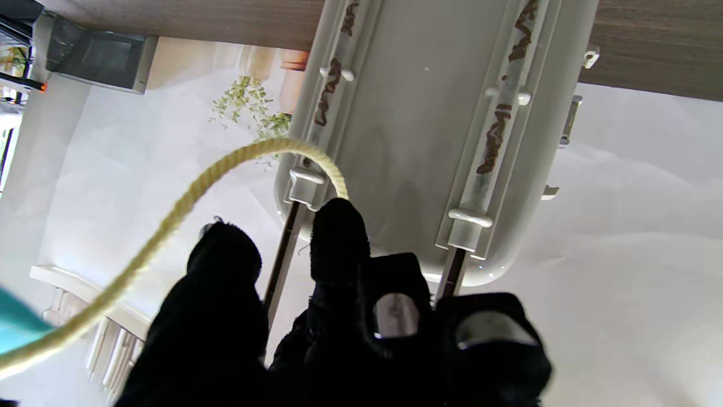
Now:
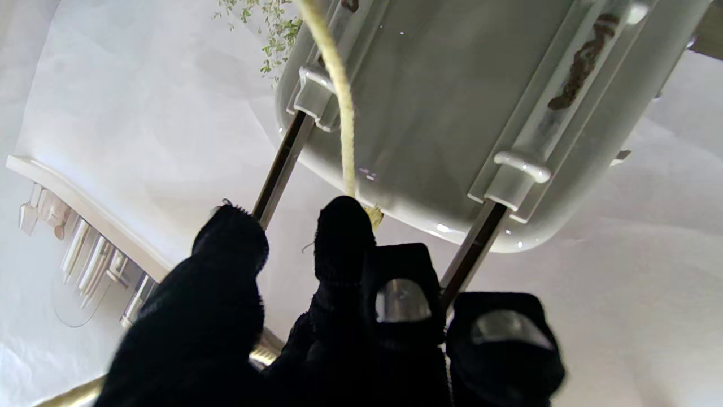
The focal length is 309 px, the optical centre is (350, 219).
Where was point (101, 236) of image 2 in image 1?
[122, 328]
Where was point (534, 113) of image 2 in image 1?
[469, 178]
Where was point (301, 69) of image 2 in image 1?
[291, 171]
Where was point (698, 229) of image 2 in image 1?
[660, 232]
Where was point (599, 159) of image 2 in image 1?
[529, 199]
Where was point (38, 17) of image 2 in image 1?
[55, 142]
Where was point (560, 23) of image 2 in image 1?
[473, 112]
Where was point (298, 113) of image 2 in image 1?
[293, 202]
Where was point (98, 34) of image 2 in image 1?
[109, 148]
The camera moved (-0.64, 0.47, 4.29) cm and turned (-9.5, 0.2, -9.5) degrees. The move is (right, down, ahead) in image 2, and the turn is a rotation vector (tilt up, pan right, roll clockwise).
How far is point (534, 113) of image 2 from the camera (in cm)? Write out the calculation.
Same point in image 1: (469, 178)
Lens distortion: small
Corrected for the turn = (469, 178) rotated by (9.5, -0.2, 9.5) degrees = (481, 146)
Disparity in x = 481 − 534 = -53 px
Pixels from centre = 481 − 350 = 131 px
Depth = (focal length × move right − pixels from centre × move ahead) / disparity = (309 × (-0.64) − 131 × 4.29) / (-53) = (-197.76 − 561.99) / (-53) = -759.75 / (-53) = 14.3 cm
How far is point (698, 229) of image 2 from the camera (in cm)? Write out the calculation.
Same point in image 1: (660, 232)
Lens distortion: too large to triangulate
Depth ≈ 31.8 cm
